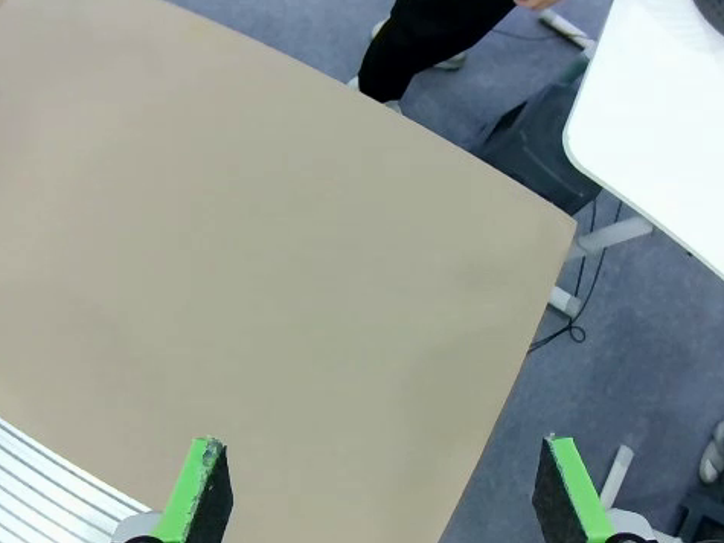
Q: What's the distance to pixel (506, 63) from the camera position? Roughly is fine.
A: 185 cm, roughly.
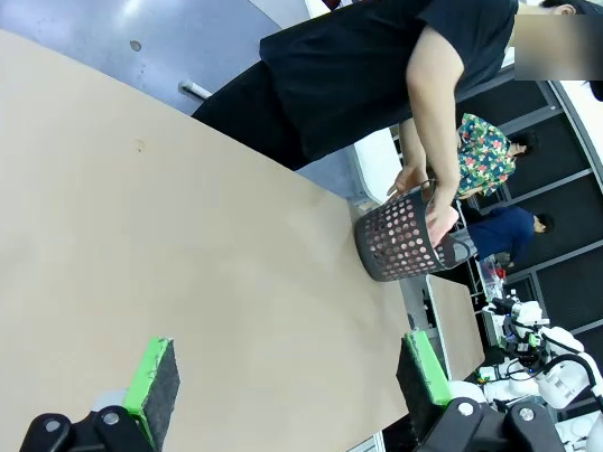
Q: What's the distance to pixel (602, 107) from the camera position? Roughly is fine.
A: 295 cm, roughly.
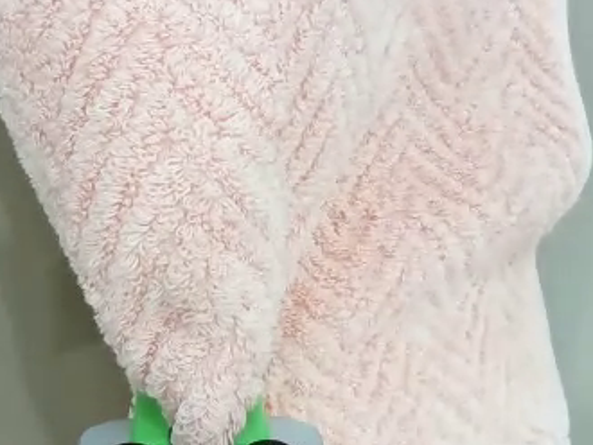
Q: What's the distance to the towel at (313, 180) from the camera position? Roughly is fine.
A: 16 cm, roughly.
